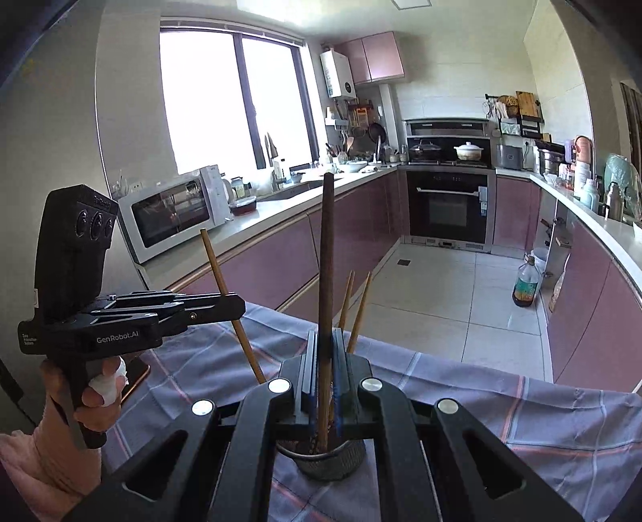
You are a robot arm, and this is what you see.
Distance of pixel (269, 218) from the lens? roughly 0.91 m
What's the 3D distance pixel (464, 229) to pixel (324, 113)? roughly 1.70 m
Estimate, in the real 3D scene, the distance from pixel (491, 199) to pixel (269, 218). roughly 1.87 m
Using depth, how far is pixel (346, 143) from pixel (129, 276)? roughly 2.22 m
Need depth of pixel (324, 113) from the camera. roughly 1.95 m
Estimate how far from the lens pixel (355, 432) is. roughly 0.07 m
